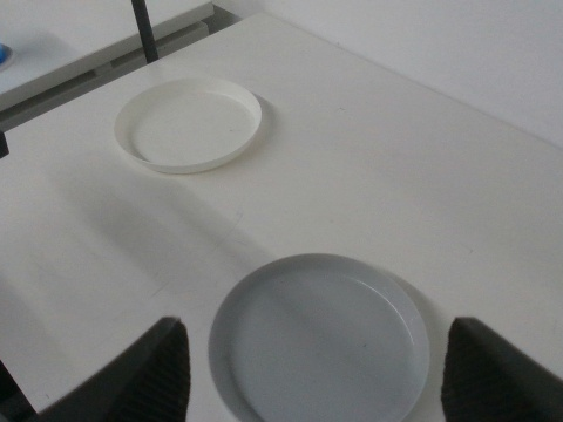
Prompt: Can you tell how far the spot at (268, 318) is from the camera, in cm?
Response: I'd say 47.6 cm.

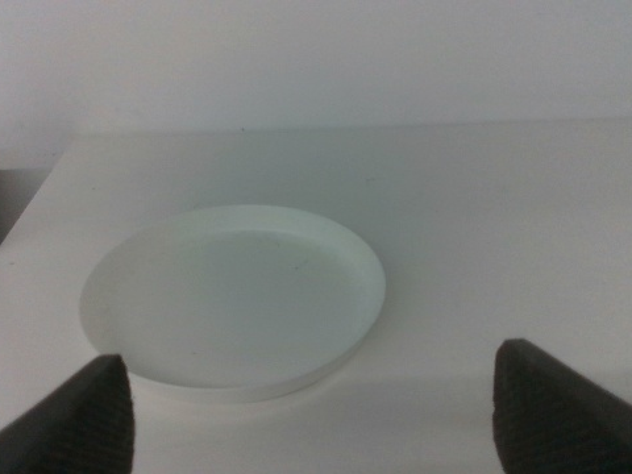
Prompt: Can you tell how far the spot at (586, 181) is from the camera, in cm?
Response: I'd say 51.3 cm.

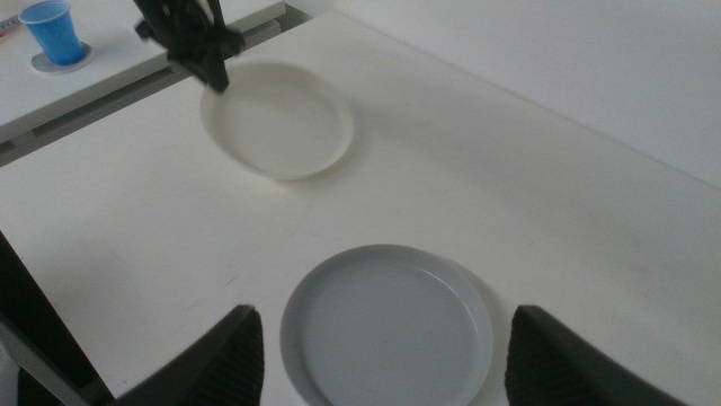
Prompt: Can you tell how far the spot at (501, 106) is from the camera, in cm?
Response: I'd say 68.0 cm.

